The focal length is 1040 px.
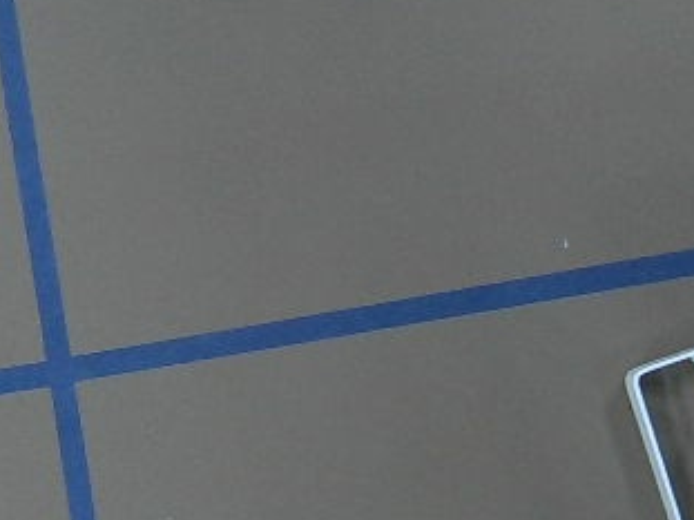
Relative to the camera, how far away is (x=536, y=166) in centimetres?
39.7

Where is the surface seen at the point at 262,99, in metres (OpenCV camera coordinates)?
(-0.033, -0.062, 0.405)

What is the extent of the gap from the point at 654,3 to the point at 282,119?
0.15m

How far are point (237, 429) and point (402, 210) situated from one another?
10.5 cm

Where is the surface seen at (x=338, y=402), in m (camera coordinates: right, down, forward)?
(-0.003, 0.055, 0.394)

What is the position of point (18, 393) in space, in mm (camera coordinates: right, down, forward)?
(-129, 53, 402)

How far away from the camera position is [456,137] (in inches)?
15.73

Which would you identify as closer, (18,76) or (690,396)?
(690,396)

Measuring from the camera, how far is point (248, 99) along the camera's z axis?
406mm

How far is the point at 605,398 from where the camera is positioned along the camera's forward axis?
0.39m

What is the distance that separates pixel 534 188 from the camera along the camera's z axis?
0.40 meters

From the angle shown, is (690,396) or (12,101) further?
(12,101)

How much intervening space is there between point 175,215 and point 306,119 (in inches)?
2.48

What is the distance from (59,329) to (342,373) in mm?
113

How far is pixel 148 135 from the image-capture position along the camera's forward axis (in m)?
0.41

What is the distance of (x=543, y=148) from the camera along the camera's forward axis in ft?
1.30

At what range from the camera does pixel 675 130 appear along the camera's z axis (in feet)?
1.29

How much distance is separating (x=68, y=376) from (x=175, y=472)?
5.7 centimetres

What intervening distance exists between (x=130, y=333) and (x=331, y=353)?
0.08m

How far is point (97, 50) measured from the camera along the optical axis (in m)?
0.41
